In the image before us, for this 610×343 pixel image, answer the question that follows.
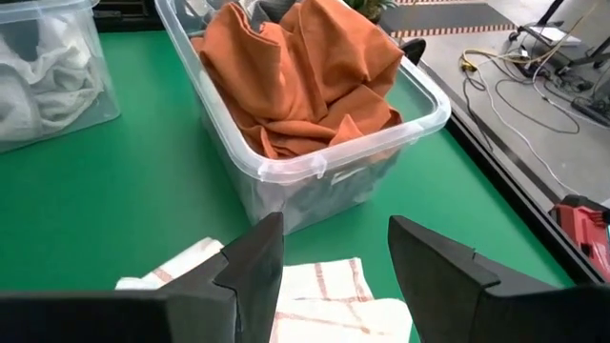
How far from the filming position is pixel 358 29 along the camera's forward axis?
0.281 metres

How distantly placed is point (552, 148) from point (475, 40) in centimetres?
122.6

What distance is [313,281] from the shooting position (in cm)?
29.1

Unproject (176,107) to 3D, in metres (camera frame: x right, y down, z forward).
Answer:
(-0.178, -0.087, 0.412)

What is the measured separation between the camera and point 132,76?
0.435 meters

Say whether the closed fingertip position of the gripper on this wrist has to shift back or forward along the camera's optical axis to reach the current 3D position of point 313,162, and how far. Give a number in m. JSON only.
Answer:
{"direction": "forward", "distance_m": 0.086}

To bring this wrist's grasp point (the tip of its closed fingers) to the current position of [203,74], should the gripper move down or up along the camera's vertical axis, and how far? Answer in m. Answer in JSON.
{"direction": "up", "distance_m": 0.090}

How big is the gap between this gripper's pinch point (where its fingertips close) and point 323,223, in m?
0.235

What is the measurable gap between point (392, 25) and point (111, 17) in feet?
8.108

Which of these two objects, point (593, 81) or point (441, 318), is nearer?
point (441, 318)

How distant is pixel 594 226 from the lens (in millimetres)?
1010

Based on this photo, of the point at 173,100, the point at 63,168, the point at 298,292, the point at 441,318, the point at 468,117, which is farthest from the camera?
the point at 468,117

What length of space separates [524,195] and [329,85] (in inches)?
11.97

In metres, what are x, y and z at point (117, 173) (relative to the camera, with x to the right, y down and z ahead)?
(-0.211, 0.002, 0.337)

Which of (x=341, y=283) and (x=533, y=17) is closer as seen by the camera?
(x=341, y=283)

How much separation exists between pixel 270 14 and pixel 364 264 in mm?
290

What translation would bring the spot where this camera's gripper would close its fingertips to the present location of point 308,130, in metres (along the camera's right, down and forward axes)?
(-0.011, -0.053, 0.146)

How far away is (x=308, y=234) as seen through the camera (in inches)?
12.94

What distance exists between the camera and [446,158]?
0.437 meters

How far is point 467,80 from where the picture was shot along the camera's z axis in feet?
7.225

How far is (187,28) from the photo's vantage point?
312 millimetres

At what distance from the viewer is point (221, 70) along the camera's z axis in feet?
0.749

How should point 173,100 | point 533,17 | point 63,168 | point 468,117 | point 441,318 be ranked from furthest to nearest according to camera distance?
point 533,17, point 468,117, point 173,100, point 63,168, point 441,318

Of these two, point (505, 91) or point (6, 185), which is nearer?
point (6, 185)

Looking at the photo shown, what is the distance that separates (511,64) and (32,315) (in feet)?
10.023

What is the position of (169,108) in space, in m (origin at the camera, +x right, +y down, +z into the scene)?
(-0.187, -0.085, 0.409)
